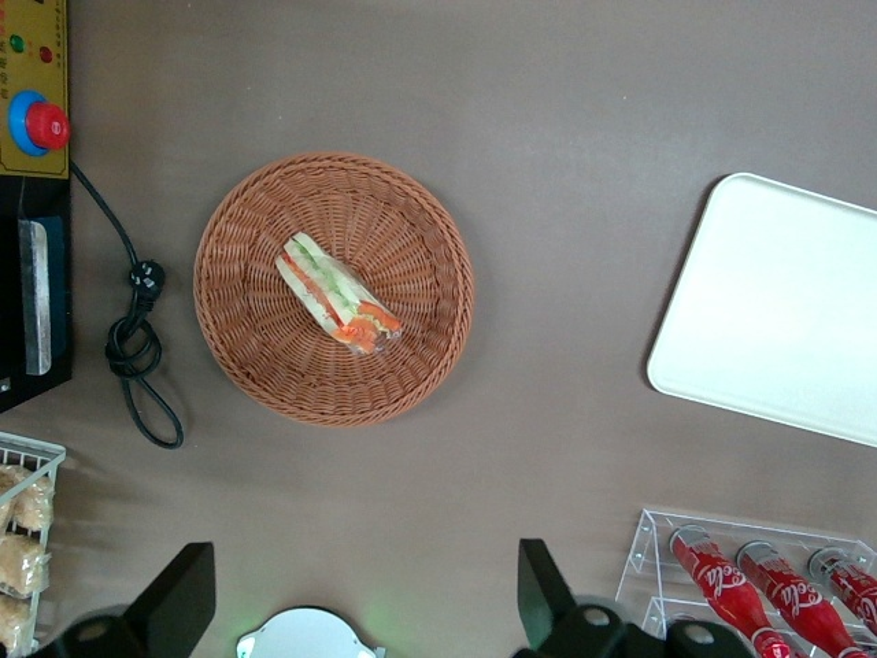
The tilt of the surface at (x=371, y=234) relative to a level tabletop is 2°.
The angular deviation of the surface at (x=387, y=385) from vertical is 58°.
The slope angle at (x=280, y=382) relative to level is 44°.
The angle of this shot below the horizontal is 79°.
